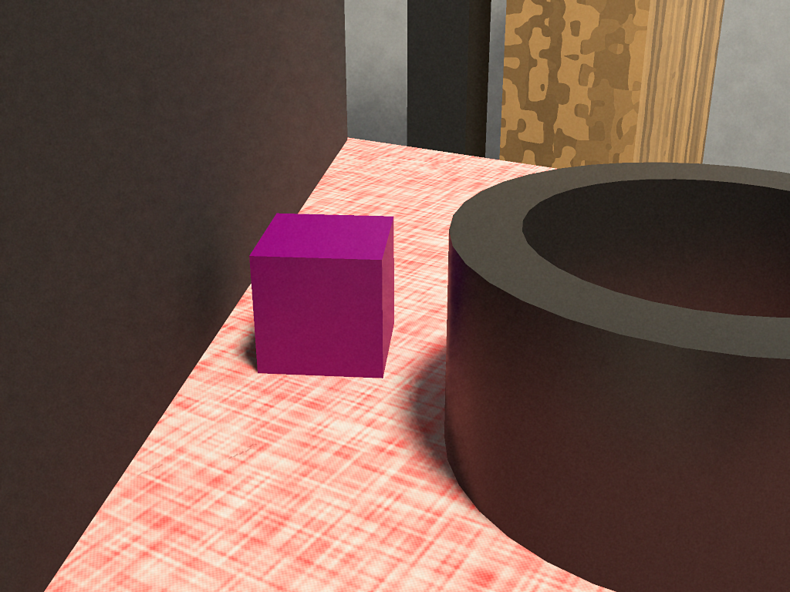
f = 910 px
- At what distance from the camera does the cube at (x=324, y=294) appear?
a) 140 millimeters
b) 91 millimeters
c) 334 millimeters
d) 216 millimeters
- d) 216 millimeters
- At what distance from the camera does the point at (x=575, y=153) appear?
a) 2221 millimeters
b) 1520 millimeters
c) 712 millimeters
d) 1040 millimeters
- b) 1520 millimeters
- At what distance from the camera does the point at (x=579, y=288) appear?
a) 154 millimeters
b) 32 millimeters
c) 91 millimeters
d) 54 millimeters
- a) 154 millimeters
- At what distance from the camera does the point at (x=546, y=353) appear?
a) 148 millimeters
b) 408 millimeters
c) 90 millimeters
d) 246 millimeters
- a) 148 millimeters
